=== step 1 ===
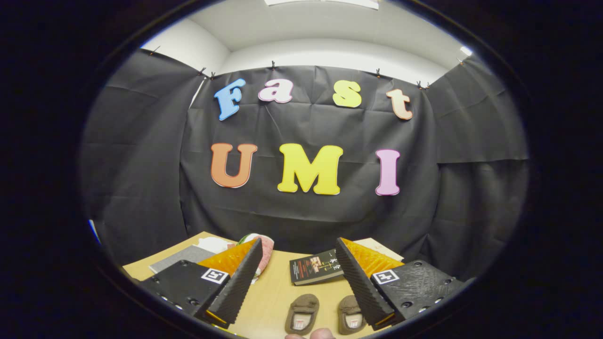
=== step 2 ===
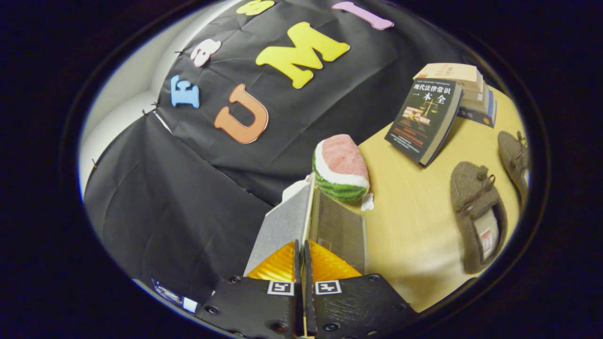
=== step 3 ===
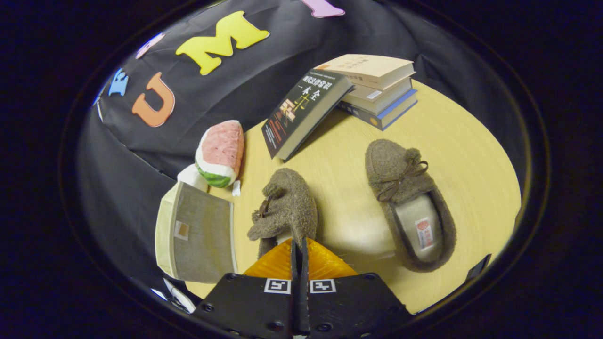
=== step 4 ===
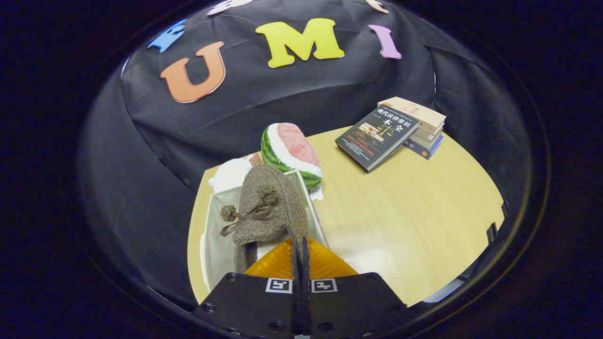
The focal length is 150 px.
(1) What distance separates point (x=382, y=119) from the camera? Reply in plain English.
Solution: 460 millimeters or so.
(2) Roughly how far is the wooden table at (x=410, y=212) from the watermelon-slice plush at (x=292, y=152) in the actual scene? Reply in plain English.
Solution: My estimate is 362 millimeters.
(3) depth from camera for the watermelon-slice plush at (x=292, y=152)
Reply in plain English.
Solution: Close to 385 millimeters.
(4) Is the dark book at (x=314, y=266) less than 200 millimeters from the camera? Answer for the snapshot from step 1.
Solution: No
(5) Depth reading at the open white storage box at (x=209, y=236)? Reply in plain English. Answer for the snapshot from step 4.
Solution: Approximately 216 millimeters.
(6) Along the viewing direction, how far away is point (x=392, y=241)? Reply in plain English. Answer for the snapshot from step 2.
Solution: 249 millimeters from the camera.
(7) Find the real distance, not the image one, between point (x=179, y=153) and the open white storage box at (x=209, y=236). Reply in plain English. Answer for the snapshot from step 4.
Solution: Somewhere around 677 millimeters.
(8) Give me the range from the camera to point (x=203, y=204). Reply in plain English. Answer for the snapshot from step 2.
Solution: 769 millimeters.
